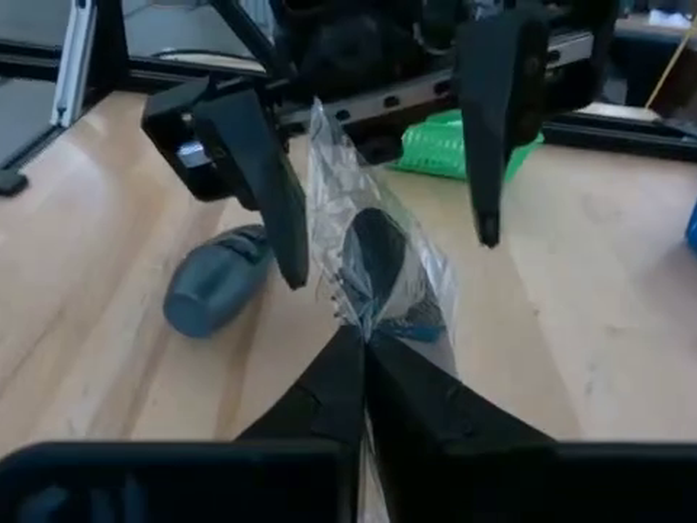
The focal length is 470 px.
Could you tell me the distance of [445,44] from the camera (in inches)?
6.77

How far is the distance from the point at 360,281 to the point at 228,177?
0.275 ft

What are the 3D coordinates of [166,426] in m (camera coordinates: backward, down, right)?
(-0.222, 0.080, -0.089)

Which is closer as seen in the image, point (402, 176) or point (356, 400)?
point (356, 400)

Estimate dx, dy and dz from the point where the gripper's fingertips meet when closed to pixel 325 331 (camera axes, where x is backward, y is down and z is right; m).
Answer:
(-0.177, 0.023, -0.016)

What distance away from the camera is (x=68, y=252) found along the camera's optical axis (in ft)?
1.00

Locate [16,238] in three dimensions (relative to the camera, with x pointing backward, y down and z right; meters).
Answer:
(-0.306, -0.016, -0.229)

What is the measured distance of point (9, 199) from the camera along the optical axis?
1.113ft

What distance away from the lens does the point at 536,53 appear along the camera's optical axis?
16.3 cm

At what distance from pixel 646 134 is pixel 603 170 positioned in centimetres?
10.7

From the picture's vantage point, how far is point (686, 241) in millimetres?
433

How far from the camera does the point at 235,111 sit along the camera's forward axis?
6.58 inches

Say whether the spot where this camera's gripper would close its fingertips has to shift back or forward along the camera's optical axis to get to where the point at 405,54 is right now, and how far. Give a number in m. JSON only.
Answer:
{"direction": "forward", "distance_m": 0.066}

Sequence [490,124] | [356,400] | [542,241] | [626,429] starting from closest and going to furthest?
[356,400] → [490,124] → [626,429] → [542,241]

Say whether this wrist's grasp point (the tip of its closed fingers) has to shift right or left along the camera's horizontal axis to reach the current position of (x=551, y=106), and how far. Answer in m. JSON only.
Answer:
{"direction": "right", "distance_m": 0.077}

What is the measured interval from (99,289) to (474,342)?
0.24 m

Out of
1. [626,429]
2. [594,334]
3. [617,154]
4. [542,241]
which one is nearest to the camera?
[626,429]

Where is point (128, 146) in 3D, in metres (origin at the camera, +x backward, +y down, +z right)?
(-0.428, -0.108, -0.207)

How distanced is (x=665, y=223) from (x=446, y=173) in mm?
204

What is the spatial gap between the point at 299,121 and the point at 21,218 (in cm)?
25.8

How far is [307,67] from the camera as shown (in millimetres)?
181

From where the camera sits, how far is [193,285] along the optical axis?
0.803 feet

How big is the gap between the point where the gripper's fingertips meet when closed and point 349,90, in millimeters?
113

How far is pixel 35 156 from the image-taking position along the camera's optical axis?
391 mm

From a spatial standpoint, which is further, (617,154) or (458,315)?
(617,154)

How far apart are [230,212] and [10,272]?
15.5 cm
